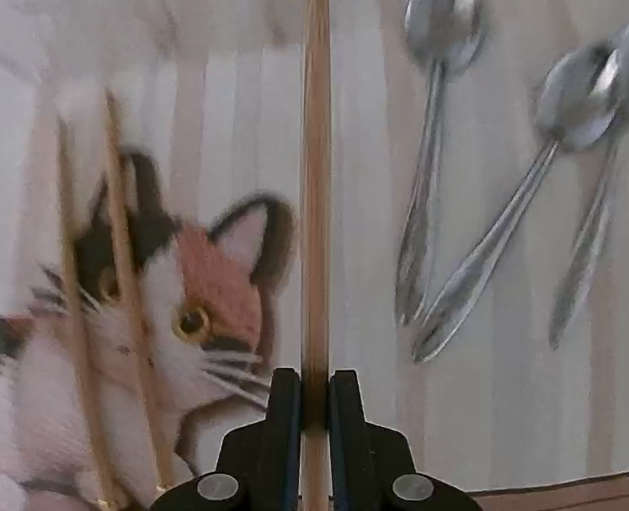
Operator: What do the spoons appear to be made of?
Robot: Shiny metal
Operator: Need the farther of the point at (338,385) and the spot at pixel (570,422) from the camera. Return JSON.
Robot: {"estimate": "spot at pixel (570,422)"}
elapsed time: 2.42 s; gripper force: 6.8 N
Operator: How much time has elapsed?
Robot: The elapsed time is 2.42 s.
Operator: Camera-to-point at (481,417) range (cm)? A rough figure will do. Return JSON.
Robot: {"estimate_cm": 19}
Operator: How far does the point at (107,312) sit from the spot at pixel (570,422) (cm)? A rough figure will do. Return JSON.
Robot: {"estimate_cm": 20}
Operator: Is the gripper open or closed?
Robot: Closed around a stick
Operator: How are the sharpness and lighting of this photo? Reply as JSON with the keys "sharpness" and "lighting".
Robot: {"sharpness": "somewhat blurry", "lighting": "dim"}
